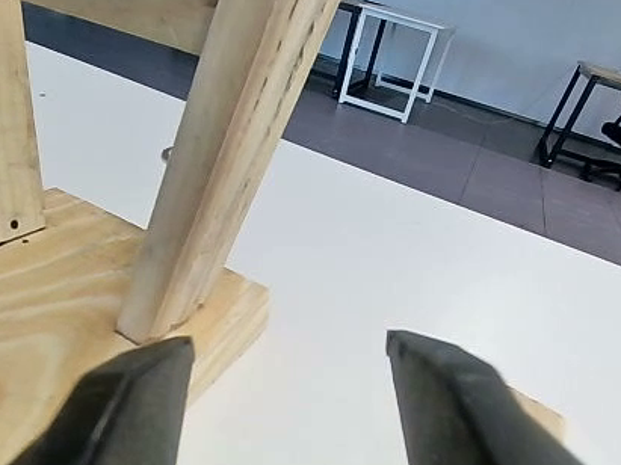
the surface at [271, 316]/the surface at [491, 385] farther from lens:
surface at [271, 316]
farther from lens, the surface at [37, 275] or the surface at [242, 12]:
surface at [37, 275]
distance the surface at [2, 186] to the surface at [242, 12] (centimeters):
13
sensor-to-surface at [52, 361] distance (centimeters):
15
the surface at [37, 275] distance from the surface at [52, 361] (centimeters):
5
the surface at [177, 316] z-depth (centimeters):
17
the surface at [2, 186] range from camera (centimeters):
19
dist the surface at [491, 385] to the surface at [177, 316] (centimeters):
12
